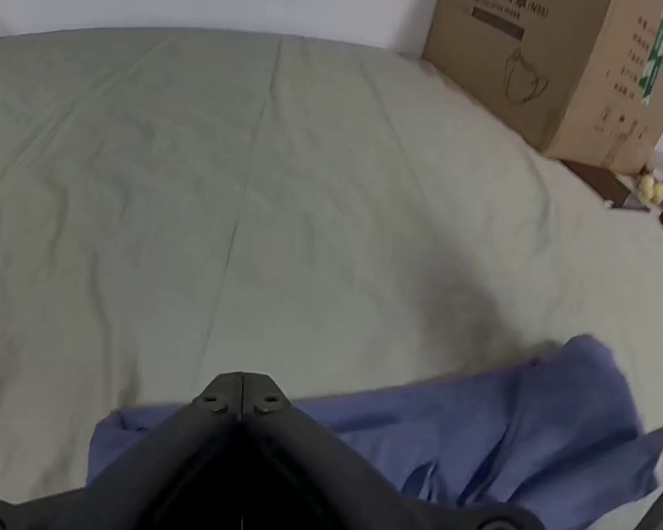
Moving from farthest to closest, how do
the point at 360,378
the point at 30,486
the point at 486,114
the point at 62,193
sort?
the point at 486,114, the point at 62,193, the point at 360,378, the point at 30,486

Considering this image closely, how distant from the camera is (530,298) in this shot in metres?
0.399

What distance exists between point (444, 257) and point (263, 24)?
0.874 meters

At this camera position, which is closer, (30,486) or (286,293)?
(30,486)

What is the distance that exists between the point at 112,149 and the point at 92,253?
6.85 inches

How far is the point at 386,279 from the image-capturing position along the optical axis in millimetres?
358

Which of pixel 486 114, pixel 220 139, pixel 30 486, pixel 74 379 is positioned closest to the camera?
pixel 30 486

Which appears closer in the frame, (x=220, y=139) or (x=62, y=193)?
(x=62, y=193)

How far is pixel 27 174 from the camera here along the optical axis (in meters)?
0.313

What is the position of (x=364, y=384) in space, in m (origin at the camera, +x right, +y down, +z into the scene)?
(0.027, 0.090, 0.280)

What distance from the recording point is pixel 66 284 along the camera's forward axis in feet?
0.827

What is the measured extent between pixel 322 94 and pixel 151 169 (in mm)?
378

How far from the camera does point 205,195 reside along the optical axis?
36.9 cm

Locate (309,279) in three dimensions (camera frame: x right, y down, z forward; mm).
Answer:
(-19, 13, 333)

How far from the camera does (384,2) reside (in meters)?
0.944

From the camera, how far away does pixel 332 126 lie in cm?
54.7

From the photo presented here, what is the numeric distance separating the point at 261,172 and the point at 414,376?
277 millimetres

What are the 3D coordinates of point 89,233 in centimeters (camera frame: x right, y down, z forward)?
(-21.8, -2.5, 29.2)

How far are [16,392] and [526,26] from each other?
1067mm

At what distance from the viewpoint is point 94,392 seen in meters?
0.209

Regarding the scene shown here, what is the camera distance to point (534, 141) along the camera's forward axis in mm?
756

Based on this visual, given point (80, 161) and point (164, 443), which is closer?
point (164, 443)

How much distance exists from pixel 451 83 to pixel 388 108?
1.378 ft
